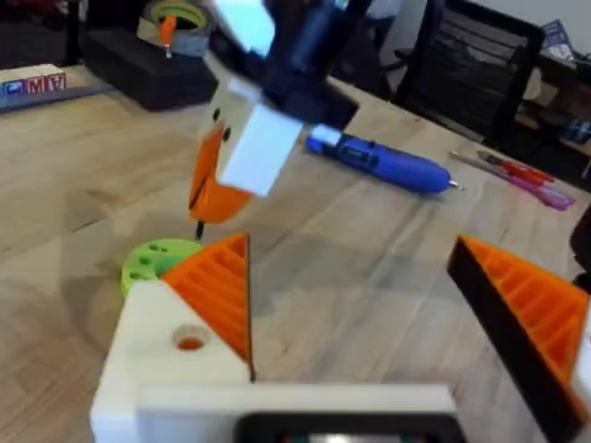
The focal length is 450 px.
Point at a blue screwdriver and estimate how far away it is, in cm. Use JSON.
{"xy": [379, 161], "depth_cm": 61.4}
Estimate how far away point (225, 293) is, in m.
0.13
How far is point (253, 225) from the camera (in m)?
0.48
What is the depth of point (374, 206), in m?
0.58
